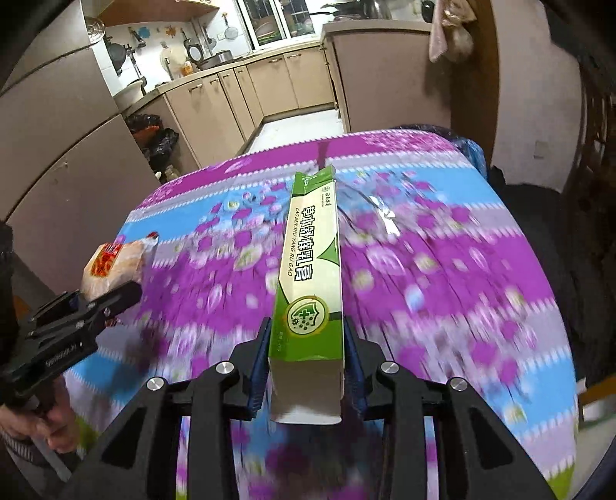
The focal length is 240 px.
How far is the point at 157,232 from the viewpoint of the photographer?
29.4cm

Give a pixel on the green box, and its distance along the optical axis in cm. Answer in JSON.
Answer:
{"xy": [312, 277], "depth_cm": 11.8}

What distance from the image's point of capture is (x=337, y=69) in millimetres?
749

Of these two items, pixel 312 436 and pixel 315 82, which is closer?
pixel 312 436

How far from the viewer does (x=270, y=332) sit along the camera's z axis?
103mm

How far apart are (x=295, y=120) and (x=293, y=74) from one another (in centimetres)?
53.3

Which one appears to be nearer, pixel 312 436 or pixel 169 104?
pixel 312 436

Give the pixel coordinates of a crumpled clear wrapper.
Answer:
(380, 215)

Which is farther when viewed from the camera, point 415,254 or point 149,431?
point 415,254

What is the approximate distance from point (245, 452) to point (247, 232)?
19.9cm

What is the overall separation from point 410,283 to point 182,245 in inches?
9.60

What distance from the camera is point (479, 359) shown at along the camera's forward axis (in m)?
0.113

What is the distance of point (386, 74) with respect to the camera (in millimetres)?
733

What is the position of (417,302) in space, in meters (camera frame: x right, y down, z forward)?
(0.076, 0.027, 0.151)

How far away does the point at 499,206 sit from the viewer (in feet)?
0.601

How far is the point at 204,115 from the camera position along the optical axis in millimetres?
1177

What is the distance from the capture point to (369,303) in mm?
160

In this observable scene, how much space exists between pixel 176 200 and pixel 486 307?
0.429m

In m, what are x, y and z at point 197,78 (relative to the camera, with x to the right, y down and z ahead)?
(-0.697, -1.160, 1.034)
